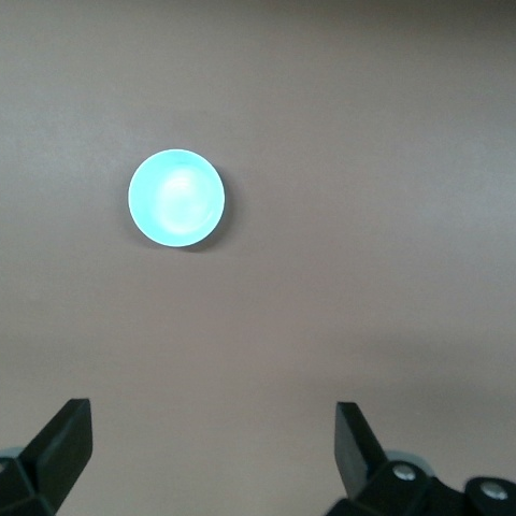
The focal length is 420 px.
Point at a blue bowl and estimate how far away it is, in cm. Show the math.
Pixel: (175, 196)
Edges: (142, 163), (210, 231)
Size in pixels = sqrt((210 - 142)^2 + (231 - 163)^2) = 96 px
Real size: about 11.9 cm
Depth = focal length * real size / size in pixels = 420 * 11.9 / 96 = 52.1 cm
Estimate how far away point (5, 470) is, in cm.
10.6
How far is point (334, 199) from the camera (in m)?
0.554
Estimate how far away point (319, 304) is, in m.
0.565
